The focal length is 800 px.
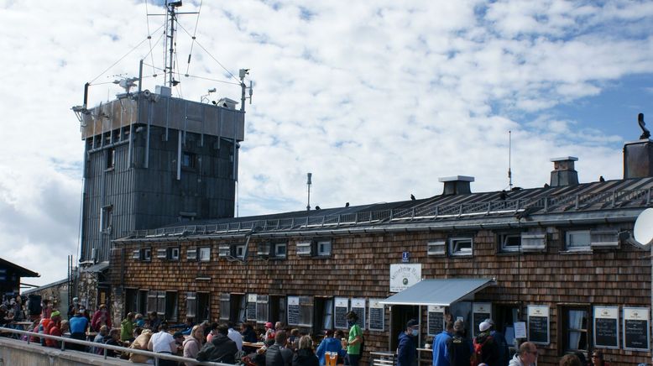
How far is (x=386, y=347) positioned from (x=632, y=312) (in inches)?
302

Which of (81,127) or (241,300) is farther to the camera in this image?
(81,127)

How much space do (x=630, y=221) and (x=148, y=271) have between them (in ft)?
75.5

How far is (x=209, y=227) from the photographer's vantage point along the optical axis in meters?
32.0

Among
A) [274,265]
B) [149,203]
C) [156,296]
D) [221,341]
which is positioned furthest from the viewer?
[149,203]

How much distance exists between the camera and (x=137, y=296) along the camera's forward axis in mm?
36062

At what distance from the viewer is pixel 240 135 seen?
45.2 metres

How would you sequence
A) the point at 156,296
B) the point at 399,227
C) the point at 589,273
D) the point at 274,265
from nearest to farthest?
1. the point at 589,273
2. the point at 399,227
3. the point at 274,265
4. the point at 156,296

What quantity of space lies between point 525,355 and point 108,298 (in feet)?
104

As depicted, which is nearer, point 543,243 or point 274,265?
point 543,243

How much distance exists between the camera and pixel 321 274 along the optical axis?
25.7 metres

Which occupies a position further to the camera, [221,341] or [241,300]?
[241,300]

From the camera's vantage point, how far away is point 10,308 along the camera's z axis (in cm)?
3198

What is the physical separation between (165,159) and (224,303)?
13913 mm

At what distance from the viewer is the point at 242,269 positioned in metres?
29.3

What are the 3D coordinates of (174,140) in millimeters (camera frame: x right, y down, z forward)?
(-8080, -2248, 42219)

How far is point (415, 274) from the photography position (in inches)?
886

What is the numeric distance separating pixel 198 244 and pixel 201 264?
2.65 ft

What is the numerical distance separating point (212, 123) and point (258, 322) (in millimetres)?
18115

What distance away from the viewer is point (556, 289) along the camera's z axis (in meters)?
19.2

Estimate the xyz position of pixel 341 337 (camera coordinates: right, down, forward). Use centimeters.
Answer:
(33, 348, 1788)

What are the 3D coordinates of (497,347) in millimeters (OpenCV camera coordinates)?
(2940, 2839, 13703)

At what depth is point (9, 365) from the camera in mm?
20141
